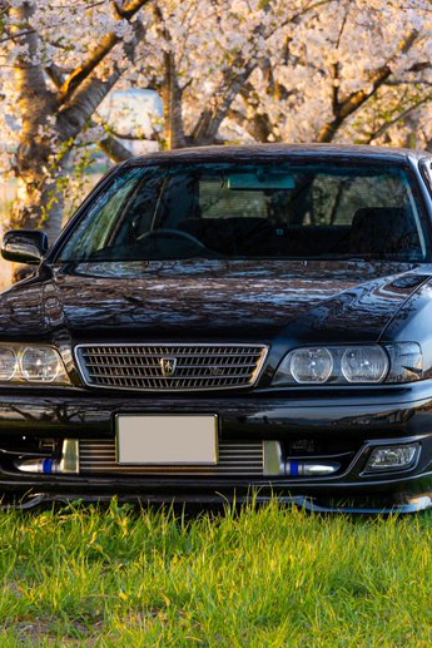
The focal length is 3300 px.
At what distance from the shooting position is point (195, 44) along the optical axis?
35.4m

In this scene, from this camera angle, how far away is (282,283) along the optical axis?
45.0 ft

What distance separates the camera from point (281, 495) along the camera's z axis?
12.7 m

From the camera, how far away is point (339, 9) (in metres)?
40.1

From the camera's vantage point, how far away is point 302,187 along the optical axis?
15.7 m

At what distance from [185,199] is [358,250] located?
1.04 metres

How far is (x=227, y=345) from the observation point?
41.4 ft

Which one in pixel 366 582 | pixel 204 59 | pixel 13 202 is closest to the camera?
pixel 366 582

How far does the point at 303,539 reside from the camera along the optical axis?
12.0 m

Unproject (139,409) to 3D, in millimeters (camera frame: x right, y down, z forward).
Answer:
(-291, 324, 12586)

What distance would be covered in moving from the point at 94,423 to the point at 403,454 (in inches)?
47.2

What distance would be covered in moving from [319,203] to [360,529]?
3.39 m

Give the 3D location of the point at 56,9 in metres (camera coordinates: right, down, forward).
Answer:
(-1.22, -2.40, 25.18)

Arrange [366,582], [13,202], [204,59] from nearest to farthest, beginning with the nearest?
[366,582], [13,202], [204,59]

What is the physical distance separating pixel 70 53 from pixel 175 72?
7505mm

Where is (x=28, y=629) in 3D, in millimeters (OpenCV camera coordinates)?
(-602, 979, 10626)

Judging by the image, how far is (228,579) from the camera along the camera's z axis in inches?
439

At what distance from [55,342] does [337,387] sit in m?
1.13

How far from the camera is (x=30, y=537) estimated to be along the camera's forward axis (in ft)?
41.2

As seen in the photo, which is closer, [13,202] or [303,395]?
[303,395]

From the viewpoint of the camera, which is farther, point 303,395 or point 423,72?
point 423,72

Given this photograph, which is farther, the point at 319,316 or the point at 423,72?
the point at 423,72

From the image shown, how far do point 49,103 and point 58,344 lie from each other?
54.4 ft
